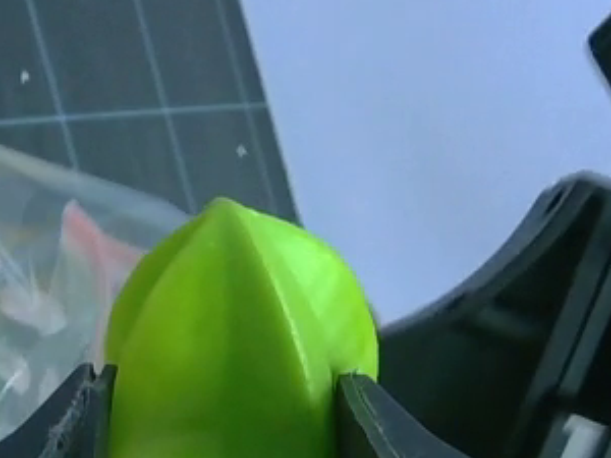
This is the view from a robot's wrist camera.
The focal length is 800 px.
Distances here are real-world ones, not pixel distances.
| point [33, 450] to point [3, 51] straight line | 45.2 centimeters. |
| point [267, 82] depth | 73.5 centimeters. |
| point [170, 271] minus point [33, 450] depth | 3.5 centimeters. |
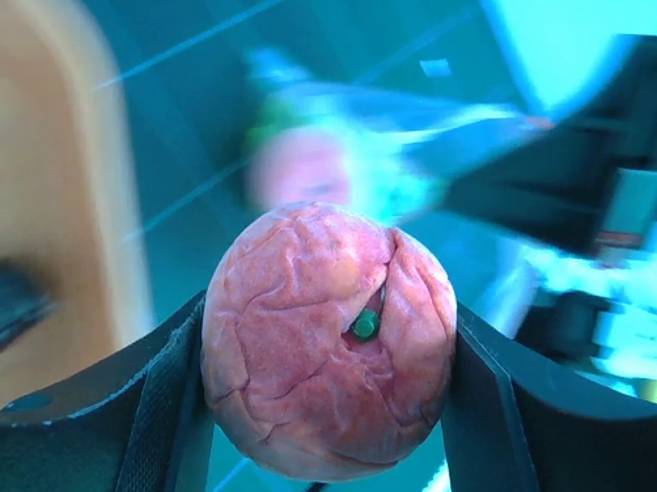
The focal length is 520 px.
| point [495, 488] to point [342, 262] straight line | 8.6 centimeters. |
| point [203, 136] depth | 44.8 centimeters. |
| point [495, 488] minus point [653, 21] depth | -54.8 centimeters. |
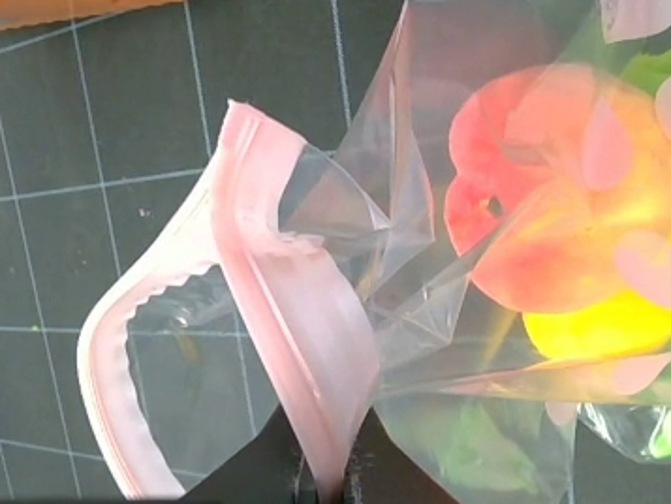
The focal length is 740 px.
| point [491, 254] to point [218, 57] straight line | 24.3 centimeters. |
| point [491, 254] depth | 28.3 centimeters. |
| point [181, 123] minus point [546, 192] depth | 19.7 centimeters. |
